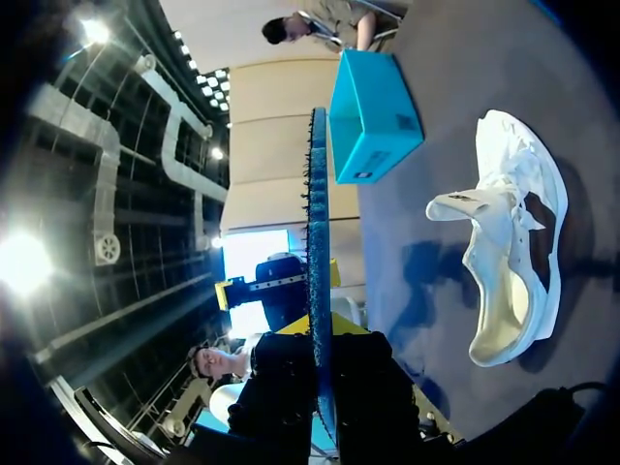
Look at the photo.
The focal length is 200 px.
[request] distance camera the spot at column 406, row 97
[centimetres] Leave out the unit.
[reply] 37
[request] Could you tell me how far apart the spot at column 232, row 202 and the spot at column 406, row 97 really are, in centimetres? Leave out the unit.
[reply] 209
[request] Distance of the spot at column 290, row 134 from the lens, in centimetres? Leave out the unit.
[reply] 218
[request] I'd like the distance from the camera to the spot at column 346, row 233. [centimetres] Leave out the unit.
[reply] 202
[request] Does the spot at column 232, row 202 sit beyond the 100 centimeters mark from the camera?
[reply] yep
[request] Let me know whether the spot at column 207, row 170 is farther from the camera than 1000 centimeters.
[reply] nope
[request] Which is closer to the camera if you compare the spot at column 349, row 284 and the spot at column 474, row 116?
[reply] spot at column 474, row 116
